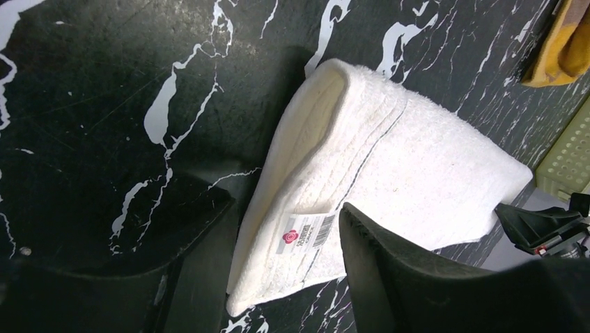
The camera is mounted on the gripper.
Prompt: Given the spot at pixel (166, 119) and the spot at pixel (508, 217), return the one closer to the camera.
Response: The spot at pixel (166, 119).

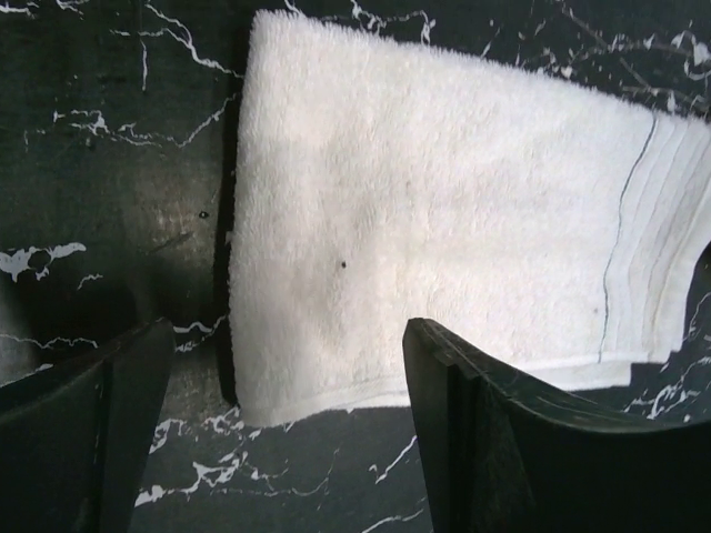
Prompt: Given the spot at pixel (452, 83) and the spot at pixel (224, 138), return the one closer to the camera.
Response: The spot at pixel (224, 138).

